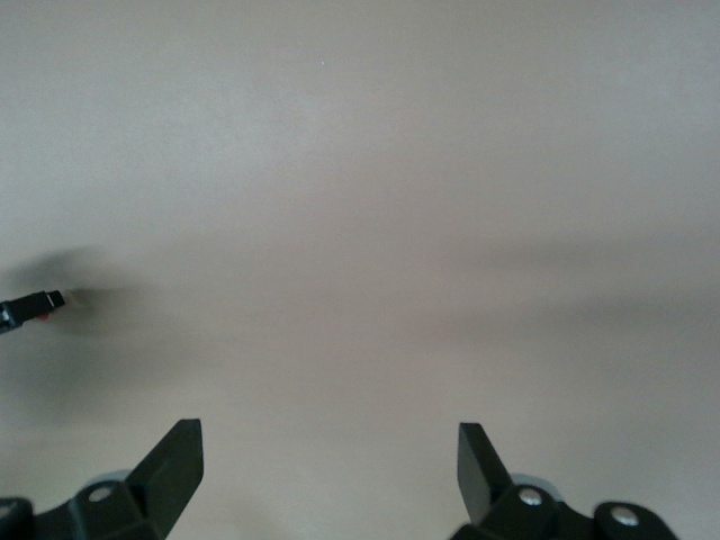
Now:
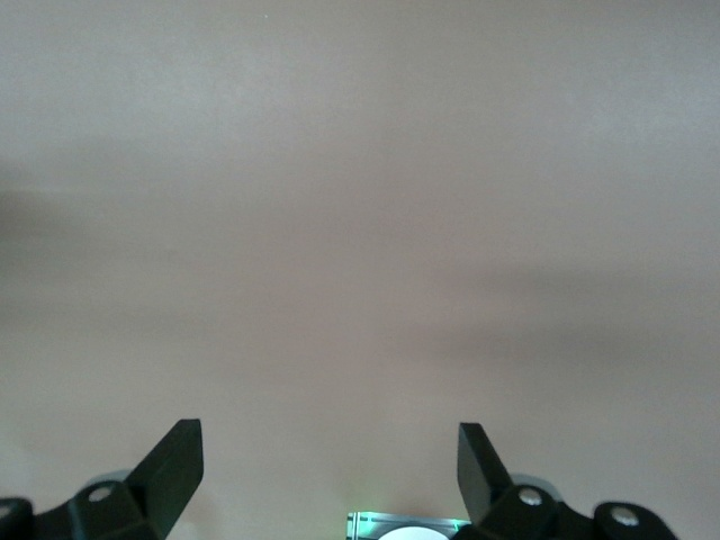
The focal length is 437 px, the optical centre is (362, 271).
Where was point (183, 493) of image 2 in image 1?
on the gripper
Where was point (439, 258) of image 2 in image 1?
[537, 284]
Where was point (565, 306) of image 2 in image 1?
[688, 318]
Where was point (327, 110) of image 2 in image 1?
[398, 147]
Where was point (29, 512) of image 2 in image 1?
on the gripper
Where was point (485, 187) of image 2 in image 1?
[580, 201]
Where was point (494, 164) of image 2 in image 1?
[587, 176]
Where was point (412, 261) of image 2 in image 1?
[507, 291]
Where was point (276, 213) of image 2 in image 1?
[356, 260]
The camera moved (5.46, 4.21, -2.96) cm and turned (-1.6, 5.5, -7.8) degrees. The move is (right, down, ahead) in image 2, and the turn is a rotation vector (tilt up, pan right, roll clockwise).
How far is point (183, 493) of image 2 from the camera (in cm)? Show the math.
Same point in image 1: it moves with the camera, so can't triangulate
Depth by eye ~ 13.4 cm
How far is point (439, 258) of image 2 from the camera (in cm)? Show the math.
Same point in image 1: (537, 284)
Lens distortion: small
Without the rotation = (537, 284) rotated by (1.6, -5.5, 7.8) degrees = (488, 292)
Parallax in x = 488 - 439 = 49 px
Pixels from centre = 488 - 362 = 126 px
Depth = (focal length * move right - pixels from centre * move ahead) / parallax = (437 * 5.46 - 126 * (-2.96)) / 49 = (2386.02 - (-372.96)) / 49 = 2758.98 / 49 = 56.3 cm
